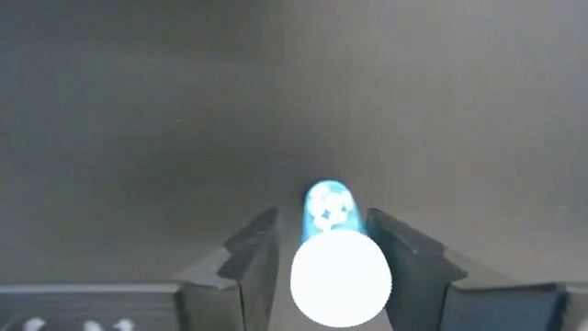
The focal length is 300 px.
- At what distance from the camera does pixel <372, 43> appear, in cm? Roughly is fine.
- 13 centimeters.
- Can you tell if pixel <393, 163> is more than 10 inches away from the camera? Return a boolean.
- False
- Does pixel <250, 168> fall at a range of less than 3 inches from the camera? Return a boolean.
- False
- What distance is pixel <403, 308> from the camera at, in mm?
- 75 millimeters.
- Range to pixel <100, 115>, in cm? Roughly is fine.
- 12 centimeters.
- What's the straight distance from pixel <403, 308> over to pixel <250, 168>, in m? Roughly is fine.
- 0.08 meters.
